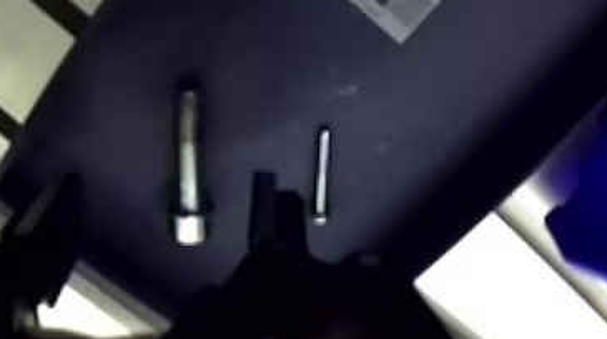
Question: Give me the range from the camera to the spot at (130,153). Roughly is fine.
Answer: Maybe 21 cm.

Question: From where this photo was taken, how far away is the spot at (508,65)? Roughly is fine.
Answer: 19 cm or so.

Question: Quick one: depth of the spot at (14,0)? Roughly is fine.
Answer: Somewhere near 19 cm.

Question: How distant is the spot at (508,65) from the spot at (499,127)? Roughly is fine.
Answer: approx 2 cm

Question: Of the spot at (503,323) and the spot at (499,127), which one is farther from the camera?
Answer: The spot at (503,323) is deeper.

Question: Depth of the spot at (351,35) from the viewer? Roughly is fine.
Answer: 19 cm.

